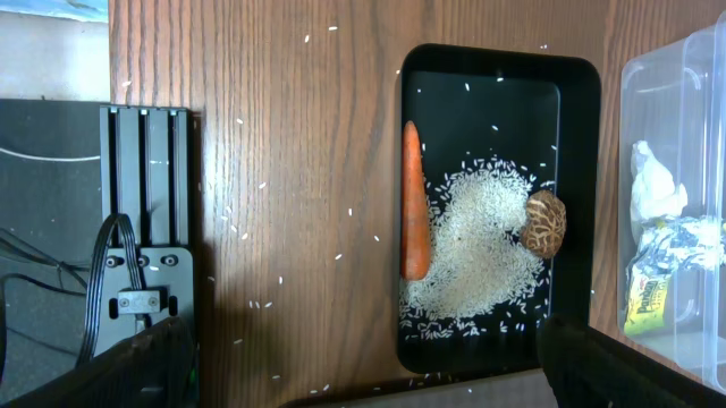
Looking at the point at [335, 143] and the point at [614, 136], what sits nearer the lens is the point at [335, 143].
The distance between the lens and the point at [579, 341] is 0.08 m.
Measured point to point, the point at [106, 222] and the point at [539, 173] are 0.37 m apart.
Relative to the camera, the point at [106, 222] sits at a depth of 0.26 m.
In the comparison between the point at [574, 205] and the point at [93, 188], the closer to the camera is the point at [93, 188].
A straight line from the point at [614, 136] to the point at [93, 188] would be 0.49 m long.
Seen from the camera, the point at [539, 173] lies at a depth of 0.36 m.
